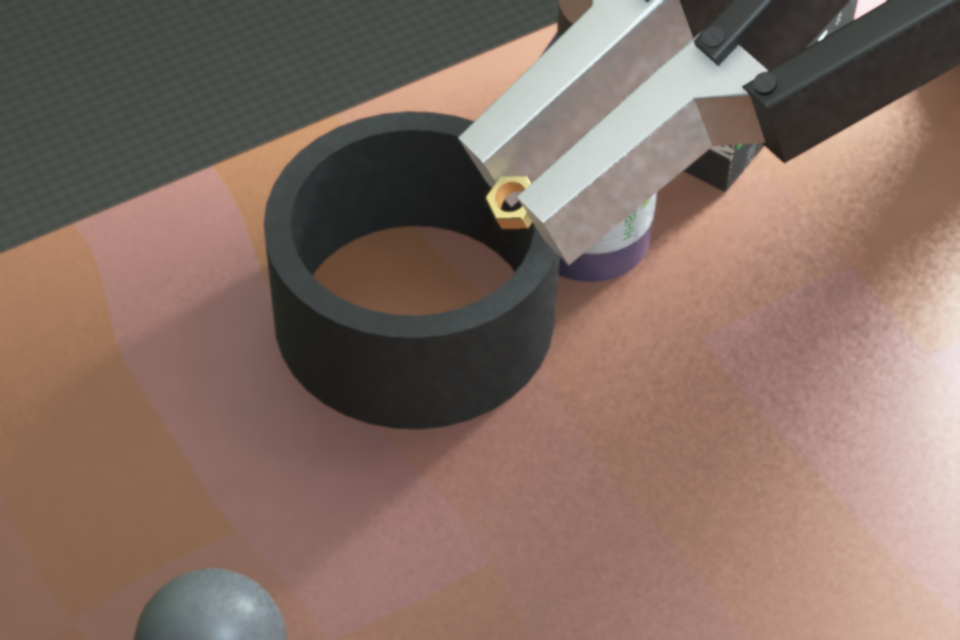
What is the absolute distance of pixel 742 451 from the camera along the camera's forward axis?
61.8 centimetres

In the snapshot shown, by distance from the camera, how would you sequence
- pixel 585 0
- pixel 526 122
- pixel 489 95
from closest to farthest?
pixel 526 122
pixel 585 0
pixel 489 95

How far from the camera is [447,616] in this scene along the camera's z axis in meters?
0.581

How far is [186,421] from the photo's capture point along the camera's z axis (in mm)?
622

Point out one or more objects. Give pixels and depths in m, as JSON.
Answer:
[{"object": "nut", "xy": [501, 193], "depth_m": 0.407}]

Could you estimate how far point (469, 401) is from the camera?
2.019 ft

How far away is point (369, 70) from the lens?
1.721m

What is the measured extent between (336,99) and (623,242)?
1.079 metres

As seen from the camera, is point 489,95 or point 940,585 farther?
point 489,95

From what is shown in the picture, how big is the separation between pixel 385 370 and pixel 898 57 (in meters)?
0.246

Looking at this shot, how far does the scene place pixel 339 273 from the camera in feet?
2.164

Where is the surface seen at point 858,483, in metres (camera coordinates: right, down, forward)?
(0.118, 0.051, 0.612)

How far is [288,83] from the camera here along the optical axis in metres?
1.710

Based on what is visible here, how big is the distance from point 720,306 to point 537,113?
26.7 centimetres

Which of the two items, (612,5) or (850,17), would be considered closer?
(612,5)

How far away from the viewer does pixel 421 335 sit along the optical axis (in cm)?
58.4

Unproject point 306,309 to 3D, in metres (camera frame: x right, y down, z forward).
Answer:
(-0.052, -0.003, 0.593)

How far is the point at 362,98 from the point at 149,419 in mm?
1101
